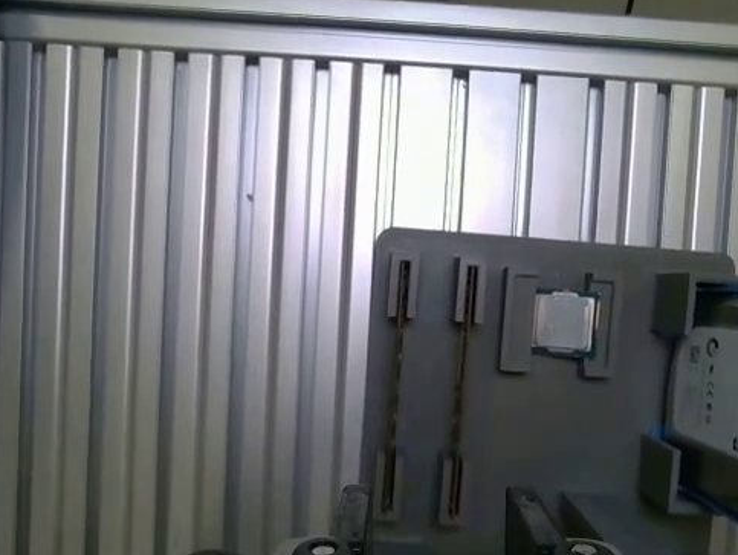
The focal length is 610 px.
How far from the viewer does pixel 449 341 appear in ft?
1.11

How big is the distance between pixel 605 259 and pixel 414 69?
0.15m

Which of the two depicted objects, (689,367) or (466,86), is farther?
(466,86)

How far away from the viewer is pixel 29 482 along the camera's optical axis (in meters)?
0.35

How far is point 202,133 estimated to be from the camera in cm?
35.3

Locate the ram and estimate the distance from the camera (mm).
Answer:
(393, 389), 338 mm

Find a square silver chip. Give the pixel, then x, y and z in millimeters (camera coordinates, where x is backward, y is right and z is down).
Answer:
(567, 323), at (-329, 110, 25)

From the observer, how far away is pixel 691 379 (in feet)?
1.00

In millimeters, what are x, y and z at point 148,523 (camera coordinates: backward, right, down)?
(-344, -127, 142)

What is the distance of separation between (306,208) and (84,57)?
152 millimetres

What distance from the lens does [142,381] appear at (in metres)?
0.35

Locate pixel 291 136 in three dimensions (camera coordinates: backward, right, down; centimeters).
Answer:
(-35.2, -4.4, -8.0)

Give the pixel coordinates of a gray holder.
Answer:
(518, 434)

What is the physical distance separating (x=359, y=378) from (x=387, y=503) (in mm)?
71

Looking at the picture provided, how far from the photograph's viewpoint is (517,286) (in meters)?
0.33

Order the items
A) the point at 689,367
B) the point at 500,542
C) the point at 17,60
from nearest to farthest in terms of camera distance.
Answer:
the point at 689,367, the point at 500,542, the point at 17,60

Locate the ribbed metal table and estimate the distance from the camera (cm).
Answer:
[182, 326], 34.8 cm

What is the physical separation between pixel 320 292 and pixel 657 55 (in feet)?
0.78

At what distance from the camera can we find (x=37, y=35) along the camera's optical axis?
0.36 m

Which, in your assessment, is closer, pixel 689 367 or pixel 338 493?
pixel 689 367

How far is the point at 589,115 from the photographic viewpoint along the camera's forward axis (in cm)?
34.8
